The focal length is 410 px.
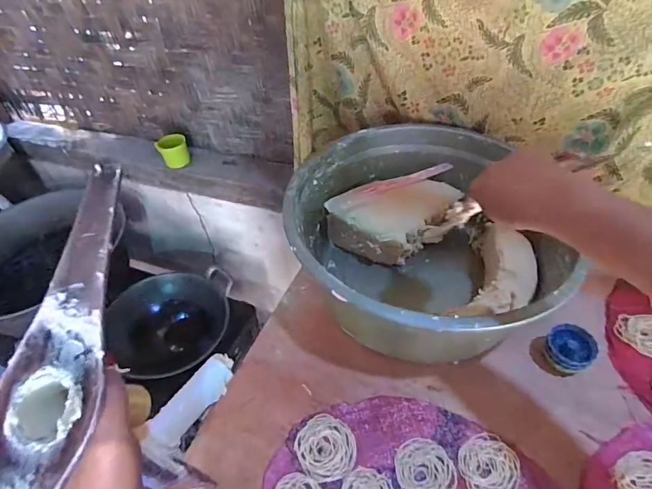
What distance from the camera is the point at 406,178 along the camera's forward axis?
71.6cm

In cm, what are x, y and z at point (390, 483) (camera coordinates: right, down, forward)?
(7.9, 28.9, 50.1)

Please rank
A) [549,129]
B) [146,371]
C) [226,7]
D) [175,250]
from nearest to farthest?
[549,129] → [226,7] → [146,371] → [175,250]

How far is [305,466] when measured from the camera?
0.52 meters

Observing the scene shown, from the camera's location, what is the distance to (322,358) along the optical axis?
0.62 meters

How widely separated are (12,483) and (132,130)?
4.117 ft

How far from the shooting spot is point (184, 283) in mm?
1150

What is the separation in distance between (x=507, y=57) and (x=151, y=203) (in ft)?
3.52

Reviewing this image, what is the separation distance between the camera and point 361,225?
0.69 m

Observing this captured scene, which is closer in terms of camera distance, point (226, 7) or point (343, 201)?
point (343, 201)

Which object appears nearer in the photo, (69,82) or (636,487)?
(636,487)

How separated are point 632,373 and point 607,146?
35.1 centimetres

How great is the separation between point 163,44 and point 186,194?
392 mm

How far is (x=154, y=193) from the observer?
1.25m

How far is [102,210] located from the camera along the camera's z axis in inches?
11.19

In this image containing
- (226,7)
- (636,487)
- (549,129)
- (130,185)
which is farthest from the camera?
(130,185)

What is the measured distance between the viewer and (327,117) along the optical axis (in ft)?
2.93

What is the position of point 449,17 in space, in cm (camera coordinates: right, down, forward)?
(19.1, -35.3, 64.2)

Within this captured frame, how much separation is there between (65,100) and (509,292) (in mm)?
1440

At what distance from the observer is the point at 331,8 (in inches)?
27.60

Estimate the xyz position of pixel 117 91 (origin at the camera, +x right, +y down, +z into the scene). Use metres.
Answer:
(-0.613, -0.451, 1.217)

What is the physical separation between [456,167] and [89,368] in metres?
0.66

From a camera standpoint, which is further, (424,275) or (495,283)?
(424,275)
